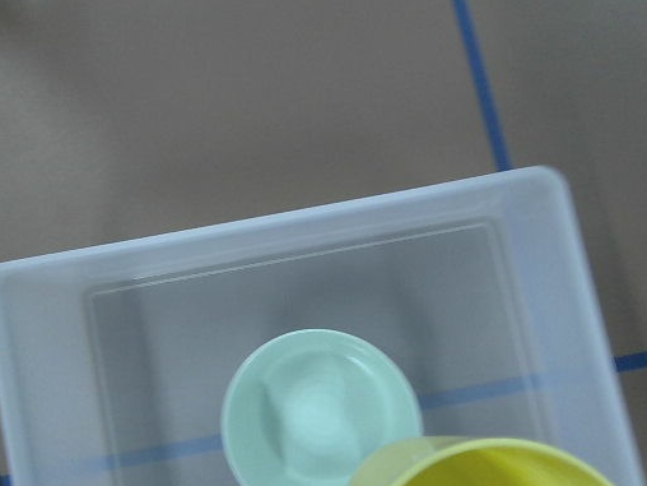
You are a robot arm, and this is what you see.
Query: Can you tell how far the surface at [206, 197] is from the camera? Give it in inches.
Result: About 16.7 in from the camera.
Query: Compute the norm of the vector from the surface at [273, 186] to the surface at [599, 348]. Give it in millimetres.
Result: Around 232 mm.
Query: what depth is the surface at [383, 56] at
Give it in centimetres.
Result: Roughly 43.1 cm from the viewpoint.
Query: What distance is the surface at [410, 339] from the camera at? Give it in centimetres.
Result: The depth is 40.8 cm.
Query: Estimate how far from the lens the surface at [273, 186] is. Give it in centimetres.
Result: It's about 42.3 cm away.
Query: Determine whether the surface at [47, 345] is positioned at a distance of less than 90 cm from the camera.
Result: yes
